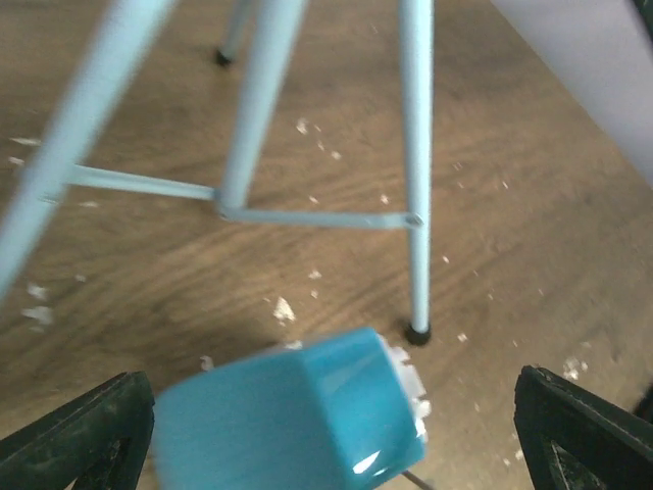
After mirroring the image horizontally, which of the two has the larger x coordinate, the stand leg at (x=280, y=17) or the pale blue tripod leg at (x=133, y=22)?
The pale blue tripod leg
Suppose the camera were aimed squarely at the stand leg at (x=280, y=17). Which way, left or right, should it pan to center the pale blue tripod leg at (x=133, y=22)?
Left
